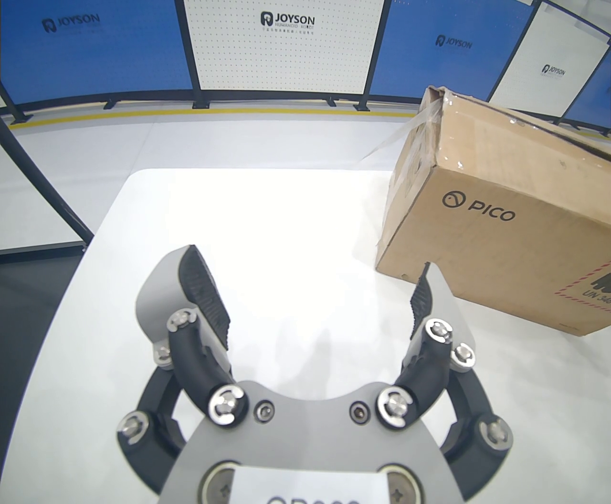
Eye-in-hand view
What's the range from the camera to the point at 382,169? (Unit: meters) Return JSON.
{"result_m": 1.59}
What is the depth value of the point at 303,102? (Unit: meters) Return JSON.
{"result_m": 2.10}
Which one is closer up, the point at 115,339 or the point at 90,125? Return JSON.
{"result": "point at 115,339"}
Distance of the point at 463,24 from the lens? (Unit: meters) Return JSON.
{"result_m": 1.73}
The point at 156,10 or the point at 418,56, which one's closer? Return JSON.
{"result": "point at 156,10"}
